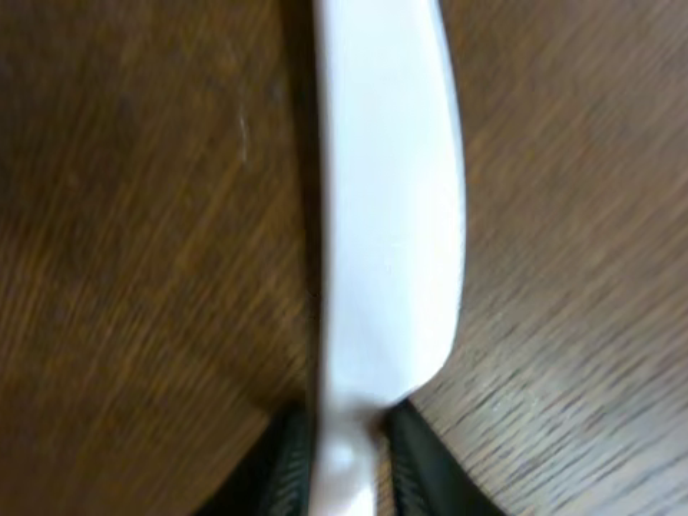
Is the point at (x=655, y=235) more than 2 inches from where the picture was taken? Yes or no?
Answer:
Yes.
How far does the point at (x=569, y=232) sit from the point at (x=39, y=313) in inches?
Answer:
3.9
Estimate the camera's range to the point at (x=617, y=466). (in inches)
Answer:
3.8
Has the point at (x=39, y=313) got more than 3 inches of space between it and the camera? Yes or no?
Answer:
Yes.
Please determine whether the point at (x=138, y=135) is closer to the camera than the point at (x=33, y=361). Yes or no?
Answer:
Yes.
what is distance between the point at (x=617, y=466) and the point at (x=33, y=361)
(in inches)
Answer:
4.9
